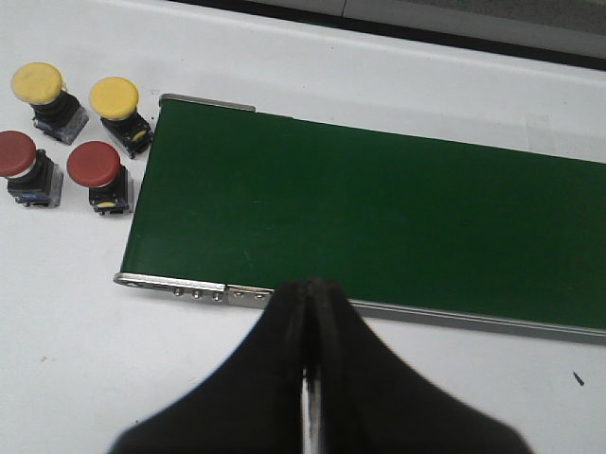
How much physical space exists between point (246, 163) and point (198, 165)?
1.51 inches

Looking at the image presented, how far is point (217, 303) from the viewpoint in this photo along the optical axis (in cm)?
40.2

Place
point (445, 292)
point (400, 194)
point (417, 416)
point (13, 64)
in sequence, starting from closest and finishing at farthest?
1. point (417, 416)
2. point (445, 292)
3. point (400, 194)
4. point (13, 64)

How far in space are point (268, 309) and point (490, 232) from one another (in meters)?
0.320

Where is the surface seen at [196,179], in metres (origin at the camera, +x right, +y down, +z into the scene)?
(-0.085, -0.021, 0.367)

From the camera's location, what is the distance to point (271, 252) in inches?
13.89

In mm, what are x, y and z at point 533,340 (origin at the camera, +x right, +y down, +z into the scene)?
(208, 122, 423)

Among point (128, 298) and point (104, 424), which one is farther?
point (128, 298)

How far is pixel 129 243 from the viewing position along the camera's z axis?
1.127 feet

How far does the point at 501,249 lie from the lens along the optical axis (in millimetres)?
375

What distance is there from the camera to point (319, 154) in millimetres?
387

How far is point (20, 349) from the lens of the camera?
37.1 centimetres

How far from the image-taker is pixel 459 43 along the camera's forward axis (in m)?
0.538

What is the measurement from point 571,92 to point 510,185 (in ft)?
0.713

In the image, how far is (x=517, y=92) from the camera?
0.523 metres

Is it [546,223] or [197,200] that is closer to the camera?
[197,200]

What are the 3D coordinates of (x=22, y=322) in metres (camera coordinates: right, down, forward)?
(-0.227, 0.094, 0.378)

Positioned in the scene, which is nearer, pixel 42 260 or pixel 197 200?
pixel 197 200

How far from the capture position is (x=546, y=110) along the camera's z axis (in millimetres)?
518

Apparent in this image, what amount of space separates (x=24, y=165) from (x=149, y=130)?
104 millimetres

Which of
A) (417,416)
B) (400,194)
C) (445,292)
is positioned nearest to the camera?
(417,416)

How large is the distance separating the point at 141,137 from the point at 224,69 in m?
0.127

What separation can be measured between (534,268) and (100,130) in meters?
0.402
